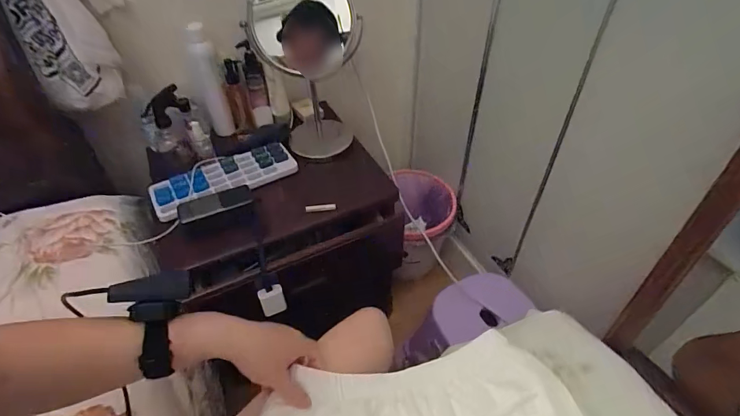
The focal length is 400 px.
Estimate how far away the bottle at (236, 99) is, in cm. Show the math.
Endpoints: (227, 58), (245, 130)
True size ≈ 16.1 cm
Apparent size = sqrt((245 - 227)^2 + (130 - 58)^2) = 74 px
Distance = focal length * true size / apparent size = 400 * 16.1 / 74 = 87.0 cm
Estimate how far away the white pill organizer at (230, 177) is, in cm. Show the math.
Endpoints: (152, 206), (290, 154)
True size ≈ 30.1 cm
Apparent size = sqrt((290 - 152)^2 + (206 - 154)^2) = 147 px
Distance = focal length * true size / apparent size = 400 * 30.1 / 147 = 81.9 cm
